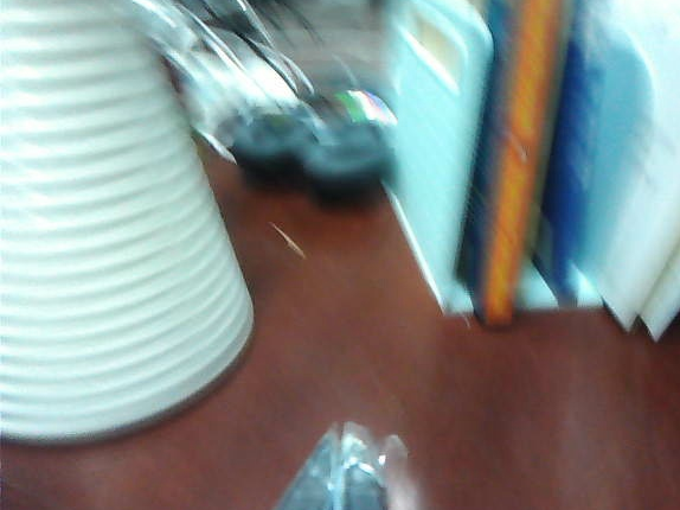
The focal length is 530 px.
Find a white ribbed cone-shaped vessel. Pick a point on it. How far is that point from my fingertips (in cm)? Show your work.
Where the fingertips would meet: pixel (336, 450), depth ~ 11.4 cm
White ribbed cone-shaped vessel: pixel (127, 311), depth ~ 24.5 cm
Forward = object depth - fingertip depth = 24.5 - 11.4 = 13.1 cm
Right of the fingertips ~ -10.8 cm
Down from the fingertips ~ -1.3 cm
Distance = sqrt(forward**2 + right**2 + down**2) = sqrt(13.1**2 + (-10.8)**2 + (-1.3)**2) = 17.0 cm
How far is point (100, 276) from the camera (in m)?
0.235
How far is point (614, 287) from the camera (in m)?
0.385
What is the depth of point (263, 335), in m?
0.336
